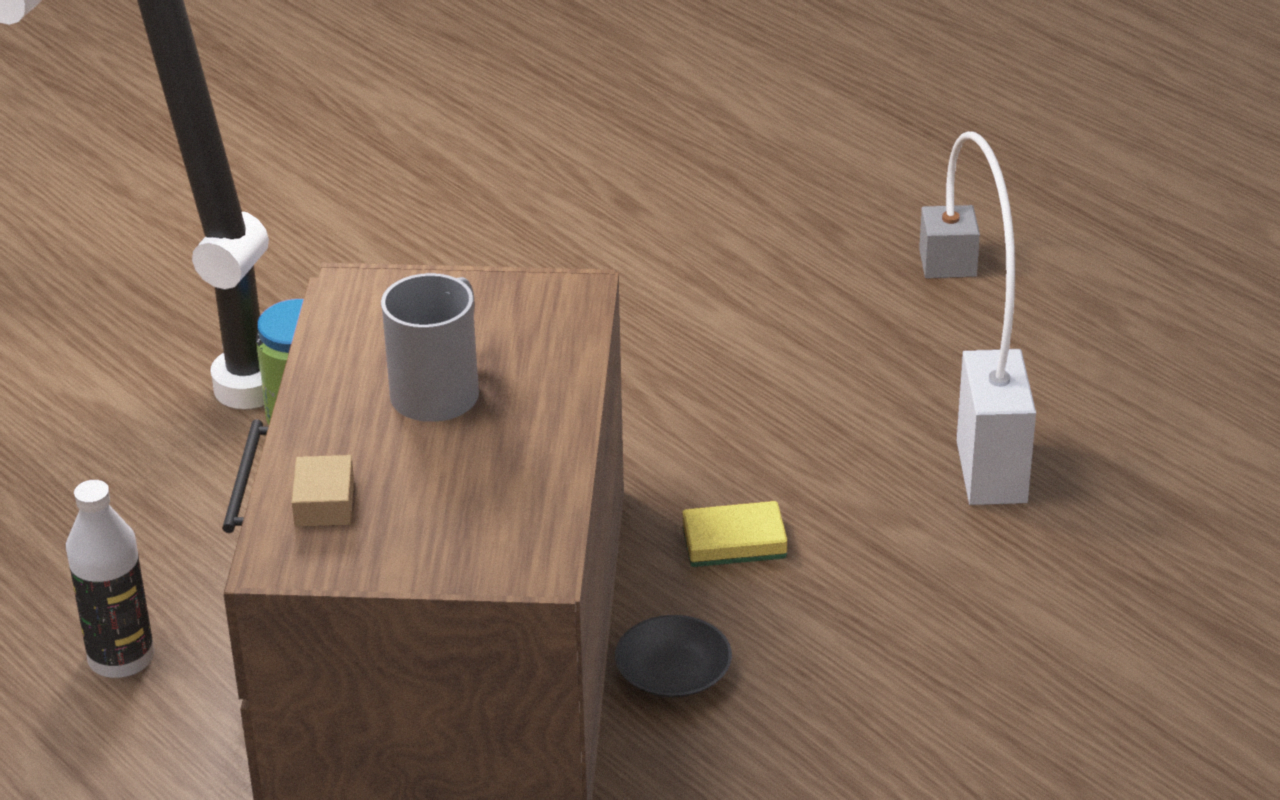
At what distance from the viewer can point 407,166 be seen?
3237 mm

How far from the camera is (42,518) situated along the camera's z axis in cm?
273.7

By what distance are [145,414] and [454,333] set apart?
62.4 centimetres

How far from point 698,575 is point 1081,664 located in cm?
37.9

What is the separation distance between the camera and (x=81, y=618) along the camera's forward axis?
252.4 cm

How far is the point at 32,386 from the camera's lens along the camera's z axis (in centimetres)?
290.9

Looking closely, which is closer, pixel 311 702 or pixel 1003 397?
pixel 311 702

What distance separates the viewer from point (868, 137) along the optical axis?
3272 millimetres

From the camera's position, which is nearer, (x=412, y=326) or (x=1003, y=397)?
(x=412, y=326)

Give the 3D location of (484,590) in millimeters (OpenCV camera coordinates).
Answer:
(-127, 156, 2234)

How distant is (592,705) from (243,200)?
1.024 meters

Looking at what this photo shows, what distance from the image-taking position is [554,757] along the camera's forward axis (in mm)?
2330

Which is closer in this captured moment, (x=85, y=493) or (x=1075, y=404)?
(x=85, y=493)

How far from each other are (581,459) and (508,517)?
97 mm

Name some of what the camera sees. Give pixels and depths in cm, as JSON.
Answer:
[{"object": "bottle", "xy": [108, 586], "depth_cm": 248.4}, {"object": "bowl", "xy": [673, 655], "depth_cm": 256.0}]

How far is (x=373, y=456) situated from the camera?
2.374 meters

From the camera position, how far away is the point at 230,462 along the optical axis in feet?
9.195

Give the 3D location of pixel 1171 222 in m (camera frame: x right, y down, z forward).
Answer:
(0.608, -0.203, 3.121)
